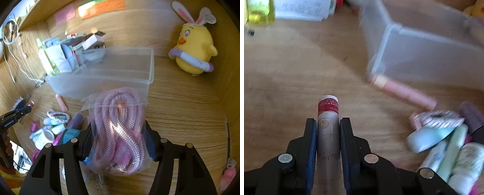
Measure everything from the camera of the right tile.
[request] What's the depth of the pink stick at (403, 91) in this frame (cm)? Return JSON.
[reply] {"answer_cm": 20.8}
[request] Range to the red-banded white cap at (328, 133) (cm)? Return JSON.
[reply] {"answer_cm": 10.4}
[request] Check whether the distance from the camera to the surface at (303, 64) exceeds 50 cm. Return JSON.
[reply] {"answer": false}
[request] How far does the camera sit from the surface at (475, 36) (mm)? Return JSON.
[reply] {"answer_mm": 321}
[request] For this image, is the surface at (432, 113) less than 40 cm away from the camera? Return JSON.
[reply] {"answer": true}
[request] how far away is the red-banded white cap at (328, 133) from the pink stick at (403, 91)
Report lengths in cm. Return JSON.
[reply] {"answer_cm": 12.6}
